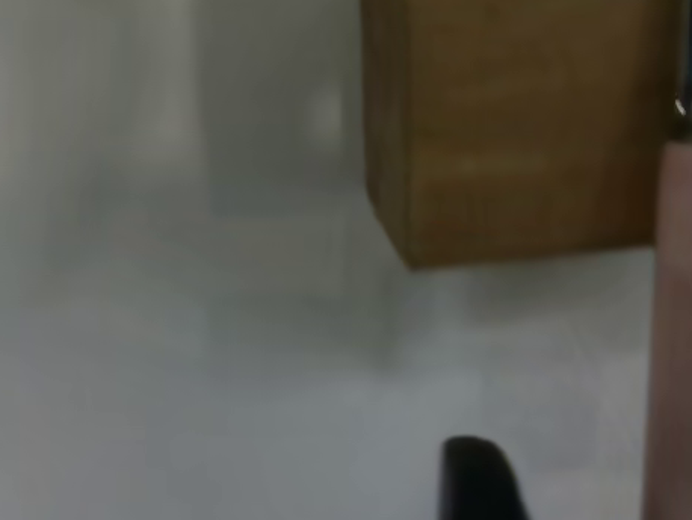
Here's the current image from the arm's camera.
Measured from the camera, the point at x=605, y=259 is 6.0 inches away.
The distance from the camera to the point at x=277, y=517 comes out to 6.3 inches.
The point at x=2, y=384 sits 5.6 inches from the camera.
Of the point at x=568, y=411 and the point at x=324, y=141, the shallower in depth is the point at x=324, y=141.
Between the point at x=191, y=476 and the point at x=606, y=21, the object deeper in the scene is the point at x=191, y=476.
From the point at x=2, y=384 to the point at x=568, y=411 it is 3.7 inches.
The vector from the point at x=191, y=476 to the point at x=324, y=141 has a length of 2.4 inches.
